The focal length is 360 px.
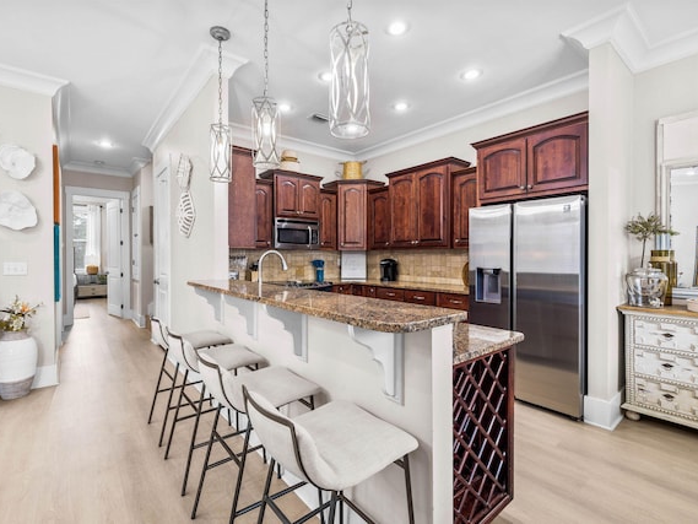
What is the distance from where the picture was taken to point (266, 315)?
2168 millimetres

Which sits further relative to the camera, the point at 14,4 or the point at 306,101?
the point at 306,101

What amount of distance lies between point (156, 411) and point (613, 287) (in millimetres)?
3652

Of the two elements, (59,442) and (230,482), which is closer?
(230,482)

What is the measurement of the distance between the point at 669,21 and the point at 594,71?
52 centimetres

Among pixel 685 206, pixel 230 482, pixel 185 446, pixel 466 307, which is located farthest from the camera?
pixel 466 307

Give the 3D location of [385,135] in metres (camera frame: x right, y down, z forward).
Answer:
(0.50, -1.73, 4.92)

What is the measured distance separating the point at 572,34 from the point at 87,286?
11198mm

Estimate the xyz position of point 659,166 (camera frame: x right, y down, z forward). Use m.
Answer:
(2.46, -0.76, 2.93)

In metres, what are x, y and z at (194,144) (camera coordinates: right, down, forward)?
(-1.52, -1.15, 3.44)

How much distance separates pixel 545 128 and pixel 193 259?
11.0ft

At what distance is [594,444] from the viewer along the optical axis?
7.97 ft

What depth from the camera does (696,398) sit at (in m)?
2.50

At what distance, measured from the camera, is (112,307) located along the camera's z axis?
7.13 m

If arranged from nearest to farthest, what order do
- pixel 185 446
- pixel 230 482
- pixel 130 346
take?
pixel 230 482 < pixel 185 446 < pixel 130 346

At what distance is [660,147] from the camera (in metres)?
2.91

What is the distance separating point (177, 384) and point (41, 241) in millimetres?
1880

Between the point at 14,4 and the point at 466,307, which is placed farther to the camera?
the point at 466,307

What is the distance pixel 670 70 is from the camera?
9.46 ft

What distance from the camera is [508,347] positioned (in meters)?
1.68

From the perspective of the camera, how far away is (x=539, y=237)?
292 centimetres

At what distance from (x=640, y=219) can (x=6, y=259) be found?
538 centimetres

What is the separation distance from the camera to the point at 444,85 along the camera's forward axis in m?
3.48
